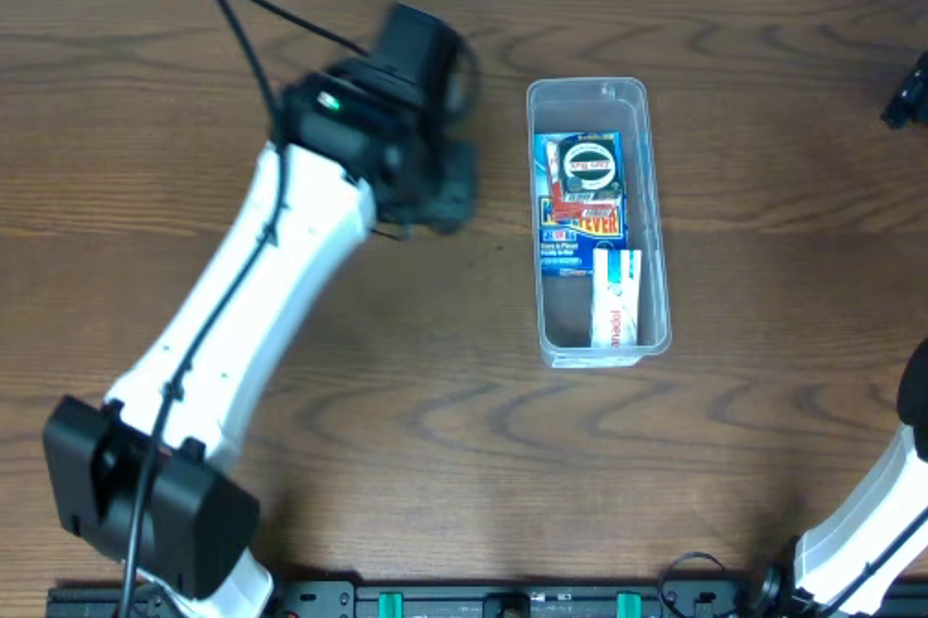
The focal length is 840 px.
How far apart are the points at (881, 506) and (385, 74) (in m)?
0.459
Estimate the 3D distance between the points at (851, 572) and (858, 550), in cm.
2.7
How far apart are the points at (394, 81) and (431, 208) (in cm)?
13.9
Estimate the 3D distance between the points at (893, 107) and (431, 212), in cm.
42.2
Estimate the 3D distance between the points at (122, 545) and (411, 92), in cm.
32.6
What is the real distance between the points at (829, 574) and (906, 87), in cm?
42.0
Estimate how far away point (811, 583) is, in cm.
66.4
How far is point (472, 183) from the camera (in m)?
0.668
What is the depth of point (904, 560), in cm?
61.3
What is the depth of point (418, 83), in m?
0.563
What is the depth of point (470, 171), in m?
0.669
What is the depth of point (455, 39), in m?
0.580
